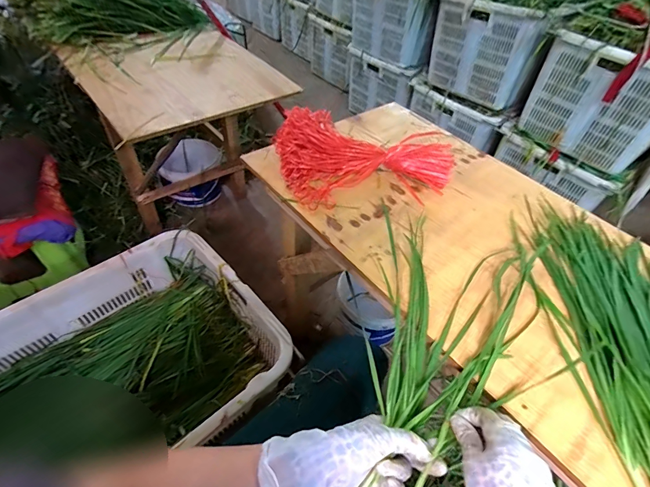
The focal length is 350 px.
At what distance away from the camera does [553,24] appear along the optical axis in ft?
4.11

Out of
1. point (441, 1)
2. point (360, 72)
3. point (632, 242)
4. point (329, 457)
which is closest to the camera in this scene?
point (329, 457)

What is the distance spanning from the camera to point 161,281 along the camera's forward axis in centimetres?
93.4

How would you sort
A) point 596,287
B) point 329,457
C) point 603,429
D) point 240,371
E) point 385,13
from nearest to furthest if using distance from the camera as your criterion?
point 329,457 < point 603,429 < point 596,287 < point 240,371 < point 385,13

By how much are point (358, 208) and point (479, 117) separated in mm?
1255

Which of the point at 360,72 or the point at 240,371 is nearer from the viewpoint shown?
the point at 240,371

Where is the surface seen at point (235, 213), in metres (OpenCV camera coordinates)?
(-0.405, -0.138, 1.575)

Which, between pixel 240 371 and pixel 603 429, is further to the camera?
pixel 240 371

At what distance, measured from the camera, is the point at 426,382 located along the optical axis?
0.42 meters

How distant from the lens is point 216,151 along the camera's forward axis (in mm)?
1695

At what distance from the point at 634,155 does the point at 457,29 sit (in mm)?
857

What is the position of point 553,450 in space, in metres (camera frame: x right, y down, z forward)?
(0.254, 0.230, 0.386)

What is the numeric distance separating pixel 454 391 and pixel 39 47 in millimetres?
1438

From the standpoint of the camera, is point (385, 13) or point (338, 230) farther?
point (385, 13)

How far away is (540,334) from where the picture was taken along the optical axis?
47.4 cm

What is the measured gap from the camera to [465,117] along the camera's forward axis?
1.63 meters

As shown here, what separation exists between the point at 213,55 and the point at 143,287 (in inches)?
27.71

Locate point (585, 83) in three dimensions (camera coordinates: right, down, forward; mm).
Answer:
(901, -553, 1206)

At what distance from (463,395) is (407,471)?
0.11 metres

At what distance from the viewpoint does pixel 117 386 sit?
746mm

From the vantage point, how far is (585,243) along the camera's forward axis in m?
0.59

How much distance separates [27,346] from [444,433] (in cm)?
87.1

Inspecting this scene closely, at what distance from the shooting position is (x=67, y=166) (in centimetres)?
115.9
